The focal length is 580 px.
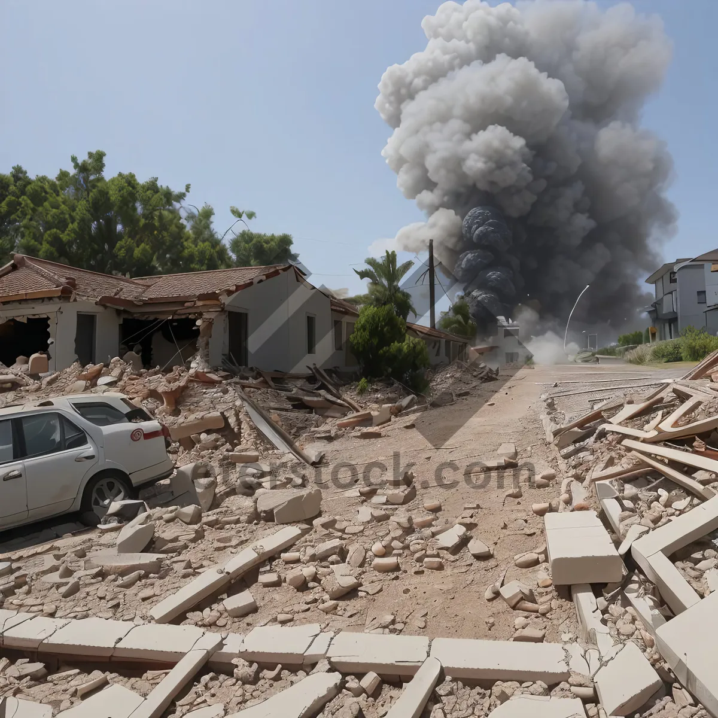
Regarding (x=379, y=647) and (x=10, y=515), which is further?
(x=10, y=515)

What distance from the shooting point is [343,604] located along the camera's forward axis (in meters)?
4.62

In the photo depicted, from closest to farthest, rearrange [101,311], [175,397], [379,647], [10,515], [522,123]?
[379,647] < [10,515] < [175,397] < [101,311] < [522,123]

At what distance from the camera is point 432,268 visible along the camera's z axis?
3494cm

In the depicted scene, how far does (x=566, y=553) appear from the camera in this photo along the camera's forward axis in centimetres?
429

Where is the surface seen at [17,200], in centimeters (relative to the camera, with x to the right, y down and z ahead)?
(-1872, -868, 3206)

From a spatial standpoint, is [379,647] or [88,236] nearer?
[379,647]

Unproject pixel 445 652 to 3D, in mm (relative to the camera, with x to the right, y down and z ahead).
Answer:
(543, 1842, 3668)

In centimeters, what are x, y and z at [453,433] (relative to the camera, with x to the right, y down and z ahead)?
(183, 145, 1136)

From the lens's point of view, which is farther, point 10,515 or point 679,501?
point 10,515

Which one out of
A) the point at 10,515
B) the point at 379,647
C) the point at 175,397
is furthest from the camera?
the point at 175,397

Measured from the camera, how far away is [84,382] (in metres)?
13.9

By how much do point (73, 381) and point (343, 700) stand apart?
1288 centimetres

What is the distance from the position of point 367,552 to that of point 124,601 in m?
2.12

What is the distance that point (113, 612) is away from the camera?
4727mm

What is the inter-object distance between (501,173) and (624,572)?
6291 cm

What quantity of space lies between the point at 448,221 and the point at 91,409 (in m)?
63.5

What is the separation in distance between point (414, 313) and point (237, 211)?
1904cm

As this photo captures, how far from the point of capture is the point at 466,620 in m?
4.28

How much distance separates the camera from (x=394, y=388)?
19078 mm

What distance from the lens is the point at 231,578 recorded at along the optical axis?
4957mm

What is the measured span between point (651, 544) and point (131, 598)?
4.15 m

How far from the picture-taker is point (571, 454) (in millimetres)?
7801
